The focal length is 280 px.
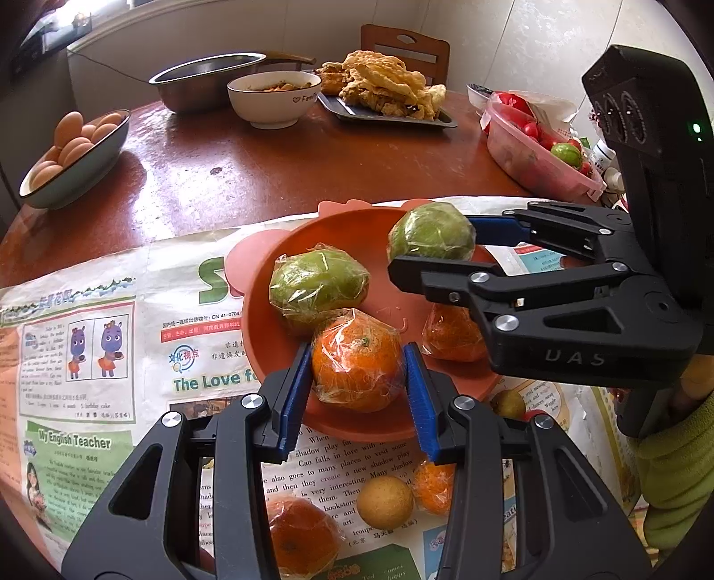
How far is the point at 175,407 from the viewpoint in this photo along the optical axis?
0.363 ft

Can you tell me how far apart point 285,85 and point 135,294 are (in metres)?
0.312

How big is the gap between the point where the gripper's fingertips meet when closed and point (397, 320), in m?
0.041

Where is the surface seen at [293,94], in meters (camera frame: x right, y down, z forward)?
(-0.067, -0.201, 0.233)

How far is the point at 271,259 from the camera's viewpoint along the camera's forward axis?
14.2cm

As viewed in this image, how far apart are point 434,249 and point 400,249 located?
17 mm

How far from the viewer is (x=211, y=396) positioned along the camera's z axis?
11.9 centimetres

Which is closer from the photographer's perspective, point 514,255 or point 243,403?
point 243,403

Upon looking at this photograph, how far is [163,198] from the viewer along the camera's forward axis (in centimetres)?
19.4

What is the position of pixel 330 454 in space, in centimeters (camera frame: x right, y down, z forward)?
(-1.3, 8.2, 11.5)

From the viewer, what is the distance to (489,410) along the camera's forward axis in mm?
70

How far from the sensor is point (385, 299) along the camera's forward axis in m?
0.168

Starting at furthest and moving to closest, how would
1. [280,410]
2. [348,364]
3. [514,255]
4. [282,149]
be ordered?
[282,149]
[514,255]
[348,364]
[280,410]

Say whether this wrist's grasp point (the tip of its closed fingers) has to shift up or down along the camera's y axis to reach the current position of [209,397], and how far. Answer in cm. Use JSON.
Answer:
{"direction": "down", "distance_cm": 2.3}

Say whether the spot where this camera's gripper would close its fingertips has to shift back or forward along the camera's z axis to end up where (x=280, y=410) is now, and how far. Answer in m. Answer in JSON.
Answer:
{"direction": "back", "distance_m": 0.056}

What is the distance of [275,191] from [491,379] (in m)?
0.209

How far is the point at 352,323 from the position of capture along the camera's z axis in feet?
0.371

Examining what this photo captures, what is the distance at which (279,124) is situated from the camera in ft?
0.902

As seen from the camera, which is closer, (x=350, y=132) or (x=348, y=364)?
(x=348, y=364)

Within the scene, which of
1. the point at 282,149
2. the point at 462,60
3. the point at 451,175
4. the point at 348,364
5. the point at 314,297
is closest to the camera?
the point at 348,364

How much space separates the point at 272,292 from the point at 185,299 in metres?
0.068

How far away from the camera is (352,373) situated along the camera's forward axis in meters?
0.098

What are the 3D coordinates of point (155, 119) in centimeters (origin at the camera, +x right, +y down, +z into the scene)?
(-32.6, -26.9, 29.2)

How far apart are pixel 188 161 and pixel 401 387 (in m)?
0.286

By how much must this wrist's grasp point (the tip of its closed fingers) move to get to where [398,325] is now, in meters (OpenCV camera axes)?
(0.024, -0.011, 0.028)

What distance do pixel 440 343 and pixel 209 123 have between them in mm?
372

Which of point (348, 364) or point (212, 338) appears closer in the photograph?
point (348, 364)
